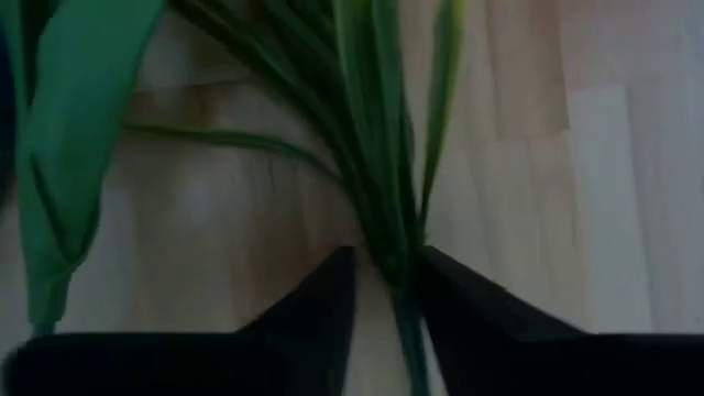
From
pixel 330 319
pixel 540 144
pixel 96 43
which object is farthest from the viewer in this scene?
pixel 540 144

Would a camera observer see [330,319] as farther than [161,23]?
No

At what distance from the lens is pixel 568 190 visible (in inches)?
4.58

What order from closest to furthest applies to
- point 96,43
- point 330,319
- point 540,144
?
1. point 330,319
2. point 96,43
3. point 540,144

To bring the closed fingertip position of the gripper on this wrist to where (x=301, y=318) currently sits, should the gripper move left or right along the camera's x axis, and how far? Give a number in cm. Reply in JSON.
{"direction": "left", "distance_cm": 2.0}

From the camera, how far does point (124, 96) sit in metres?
0.095

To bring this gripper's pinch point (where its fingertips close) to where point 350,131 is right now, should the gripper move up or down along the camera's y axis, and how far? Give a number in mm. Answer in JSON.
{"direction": "up", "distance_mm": 38}

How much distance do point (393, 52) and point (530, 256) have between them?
0.255 ft

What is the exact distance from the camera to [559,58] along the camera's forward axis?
11.2 centimetres

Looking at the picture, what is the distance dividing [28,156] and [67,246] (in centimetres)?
2.5

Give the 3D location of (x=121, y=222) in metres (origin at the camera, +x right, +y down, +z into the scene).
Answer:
(-0.065, 0.007, 0.099)

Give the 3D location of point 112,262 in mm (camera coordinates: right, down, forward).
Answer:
(-68, 18, 99)

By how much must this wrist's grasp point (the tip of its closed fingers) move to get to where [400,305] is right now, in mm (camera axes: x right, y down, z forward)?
(4, 14, 1)

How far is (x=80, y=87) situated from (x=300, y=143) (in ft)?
0.192

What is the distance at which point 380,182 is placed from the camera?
10.6 centimetres

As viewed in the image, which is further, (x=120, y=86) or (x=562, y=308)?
(x=562, y=308)

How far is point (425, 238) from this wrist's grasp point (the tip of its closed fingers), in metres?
0.013

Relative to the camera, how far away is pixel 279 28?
0.100 m

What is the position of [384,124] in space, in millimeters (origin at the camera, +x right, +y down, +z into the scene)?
(8, -21, 101)

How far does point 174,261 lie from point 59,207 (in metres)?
0.033

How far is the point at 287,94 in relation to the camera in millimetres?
104

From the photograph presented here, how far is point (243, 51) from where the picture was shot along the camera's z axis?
10.0cm

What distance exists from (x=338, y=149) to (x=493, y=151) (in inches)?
1.90

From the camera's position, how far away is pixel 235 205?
0.104 metres

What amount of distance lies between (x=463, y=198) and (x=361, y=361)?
60 millimetres

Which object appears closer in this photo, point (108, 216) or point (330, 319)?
point (330, 319)

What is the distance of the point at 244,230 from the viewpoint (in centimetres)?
10.4
